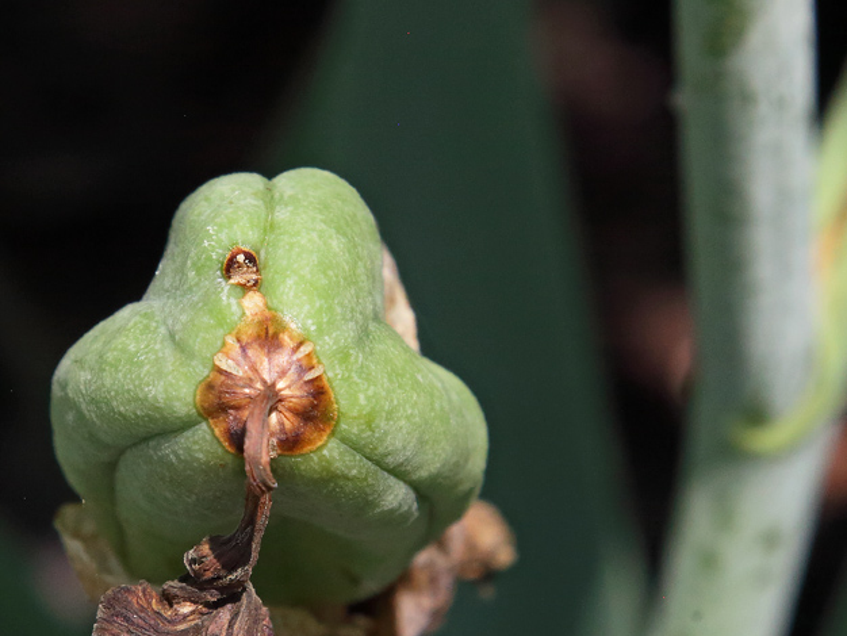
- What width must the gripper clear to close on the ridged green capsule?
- About 27mm.
